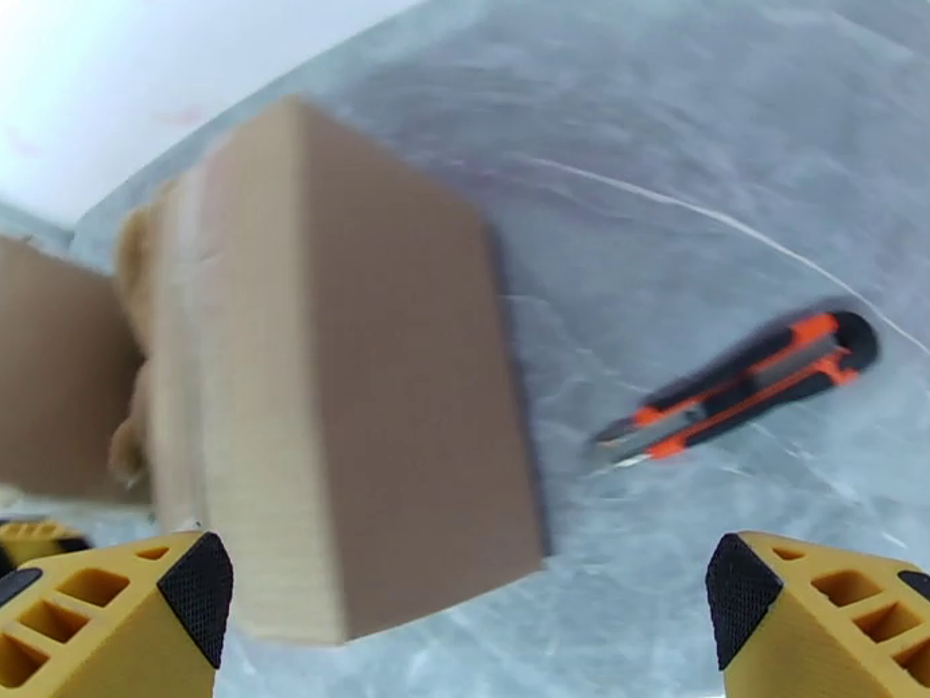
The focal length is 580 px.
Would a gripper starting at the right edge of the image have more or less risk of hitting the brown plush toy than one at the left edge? less
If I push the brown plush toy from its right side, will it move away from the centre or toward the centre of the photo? away from the centre
